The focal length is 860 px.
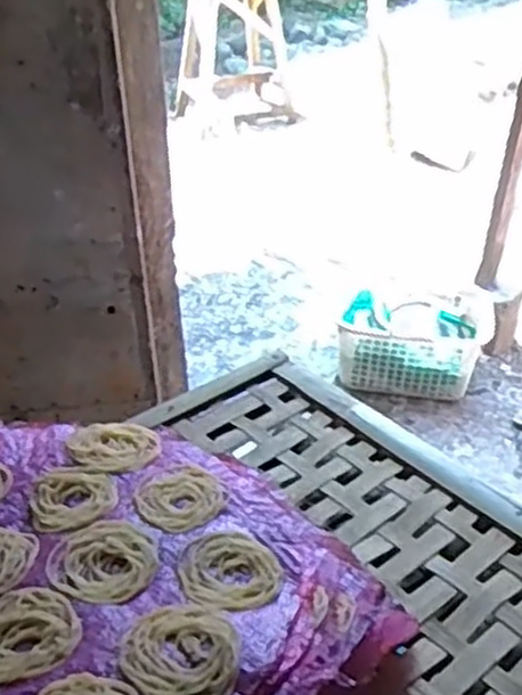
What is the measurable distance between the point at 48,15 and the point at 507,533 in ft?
2.909

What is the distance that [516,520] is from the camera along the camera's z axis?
693mm

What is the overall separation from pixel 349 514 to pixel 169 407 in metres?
0.202

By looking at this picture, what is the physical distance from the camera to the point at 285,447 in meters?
0.788

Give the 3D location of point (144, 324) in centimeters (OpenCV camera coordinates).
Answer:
(-20.1, -4.0, 146.2)

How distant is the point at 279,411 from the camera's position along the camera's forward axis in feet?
2.719

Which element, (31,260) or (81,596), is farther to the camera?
(31,260)

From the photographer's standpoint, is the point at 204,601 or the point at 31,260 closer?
the point at 204,601

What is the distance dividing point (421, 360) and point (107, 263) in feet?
3.745

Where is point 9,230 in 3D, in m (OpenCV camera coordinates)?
(-0.393, -0.183, 1.316)

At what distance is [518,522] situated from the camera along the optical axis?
2.269ft

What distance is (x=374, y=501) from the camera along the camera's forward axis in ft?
2.392

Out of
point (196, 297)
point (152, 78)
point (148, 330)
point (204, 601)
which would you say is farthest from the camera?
point (196, 297)

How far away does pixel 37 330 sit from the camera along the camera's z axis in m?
1.415

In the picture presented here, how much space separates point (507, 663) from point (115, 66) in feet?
3.097

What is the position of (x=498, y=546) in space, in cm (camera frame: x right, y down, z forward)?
(18.2, 15.3, 68.0)

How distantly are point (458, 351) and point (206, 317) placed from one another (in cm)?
81.2

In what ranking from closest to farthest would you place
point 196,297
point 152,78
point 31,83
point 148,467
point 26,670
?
point 26,670
point 148,467
point 31,83
point 152,78
point 196,297

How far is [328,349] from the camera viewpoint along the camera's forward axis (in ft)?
8.318

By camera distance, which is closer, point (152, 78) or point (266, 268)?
point (152, 78)

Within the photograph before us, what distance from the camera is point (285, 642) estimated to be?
0.553 metres

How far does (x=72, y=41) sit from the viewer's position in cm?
116.5

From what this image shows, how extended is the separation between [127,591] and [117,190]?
83.9 cm
